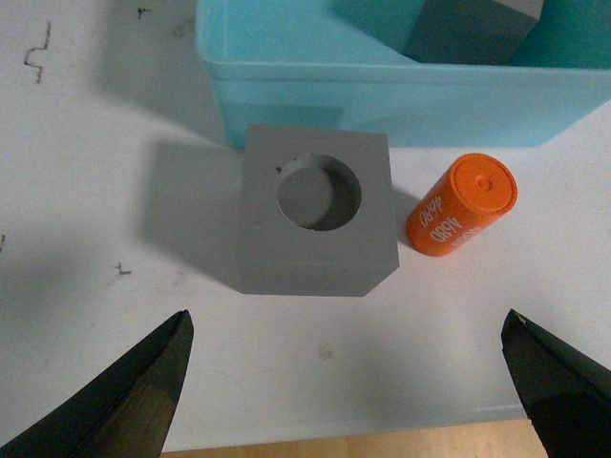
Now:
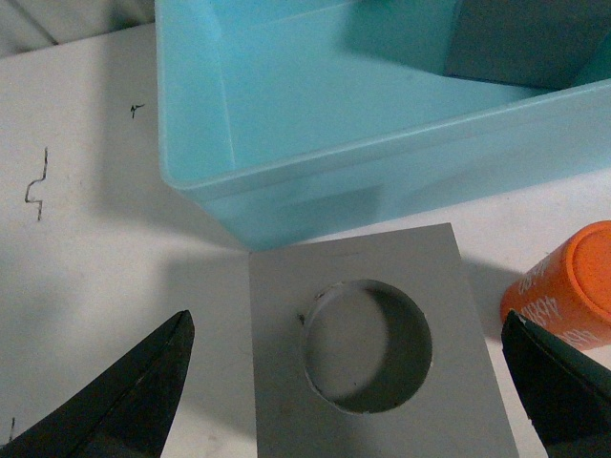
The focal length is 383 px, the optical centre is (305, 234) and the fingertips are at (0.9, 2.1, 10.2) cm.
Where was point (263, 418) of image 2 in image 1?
[244, 223]
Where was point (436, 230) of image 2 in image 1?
[378, 136]
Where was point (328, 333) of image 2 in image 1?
[294, 189]
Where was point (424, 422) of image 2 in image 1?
[347, 239]
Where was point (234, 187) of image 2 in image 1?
[245, 73]
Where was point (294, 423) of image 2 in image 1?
[264, 229]
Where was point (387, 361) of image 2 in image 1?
[327, 215]
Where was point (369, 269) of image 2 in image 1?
[329, 149]
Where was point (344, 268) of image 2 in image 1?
[312, 145]
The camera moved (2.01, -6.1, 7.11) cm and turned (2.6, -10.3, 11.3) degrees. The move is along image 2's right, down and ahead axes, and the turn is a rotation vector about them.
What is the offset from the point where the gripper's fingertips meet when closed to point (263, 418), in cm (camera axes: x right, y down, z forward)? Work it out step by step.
In image 1: (244, 223)
Lens distortion: small
Without the rotation = (244, 223) rotated by (-2.6, 10.3, -11.3) degrees = (314, 246)
Parallax in y = 246 - 418 = -172 px
Pixels from centre = 246 - 234 = 12 px
Depth = (focal length · move down - pixels from centre · move ahead) / parallax = (383 · (-6.1) - 12 · 7.11) / (-172) = (-2336.3 - 85.32) / (-172) = -2421.62 / (-172) = 14.1 cm
Right of the camera = (x - centre x) · depth / focal length = (263 - 305) · 14.1 / 383 = -1.5 cm
Down from the camera = (y - centre y) · depth / focal length = (418 - 234) · 14.1 / 383 = 6.8 cm
From the fingertips = (right, down, depth) - fingertips = (-1.5, 6.8, 14.1) - (0.9, 2.1, 10.2) = (-2.4, 4.7, 3.9) cm
Between the fingers? no
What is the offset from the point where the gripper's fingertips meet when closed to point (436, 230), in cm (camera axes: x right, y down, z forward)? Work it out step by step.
In image 1: (378, 136)
Lens distortion: small
Without the rotation = (378, 136) rotated by (-2.6, 10.3, -11.3) degrees = (431, 130)
Parallax in y = 130 - 230 = -100 px
Pixels from centre = 130 - 234 = -104 px
Depth = (focal length · move down - pixels from centre · move ahead) / parallax = (383 · (-6.1) - (-104) · 7.11) / (-100) = (-2336.3 - (-739.44)) / (-100) = -1596.86 / (-100) = 16.0 cm
Right of the camera = (x - centre x) · depth / focal length = (436 - 305) · 16.0 / 383 = 5.5 cm
Down from the camera = (y - centre y) · depth / focal length = (230 - 234) · 16.0 / 383 = -0.2 cm
From the fingertips = (right, down, depth) - fingertips = (5.5, -0.2, 16.0) - (0.9, 2.1, 10.2) = (4.6, -2.3, 5.8) cm
Between the fingers? no
